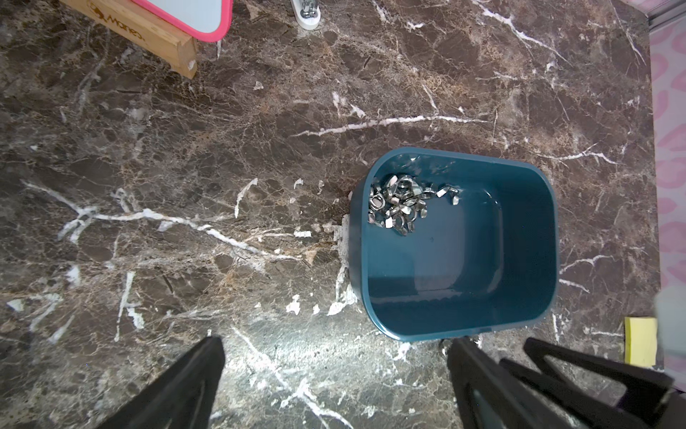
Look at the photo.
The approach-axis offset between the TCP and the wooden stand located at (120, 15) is one hundred forty-four millimetres.
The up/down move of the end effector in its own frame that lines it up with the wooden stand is one hundred twenty-eight millimetres up.
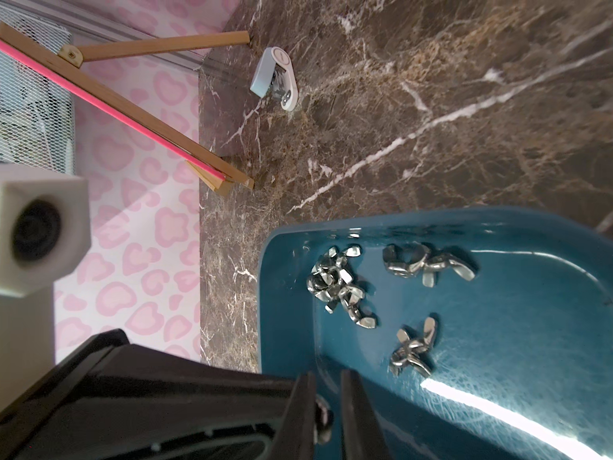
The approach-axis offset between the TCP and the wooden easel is two hundred thirty millimetres.
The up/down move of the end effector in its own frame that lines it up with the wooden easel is one hundred fourteen millimetres up.
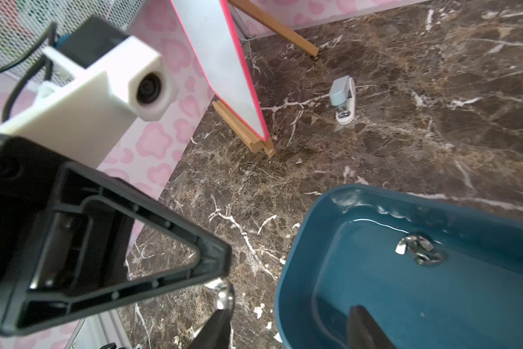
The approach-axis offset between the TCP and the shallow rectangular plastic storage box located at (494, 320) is sixty-four millimetres.
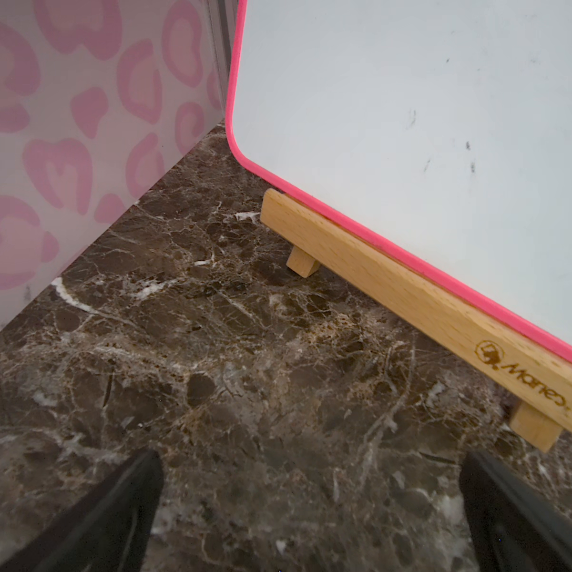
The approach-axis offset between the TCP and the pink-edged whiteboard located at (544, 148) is fifty millimetres.
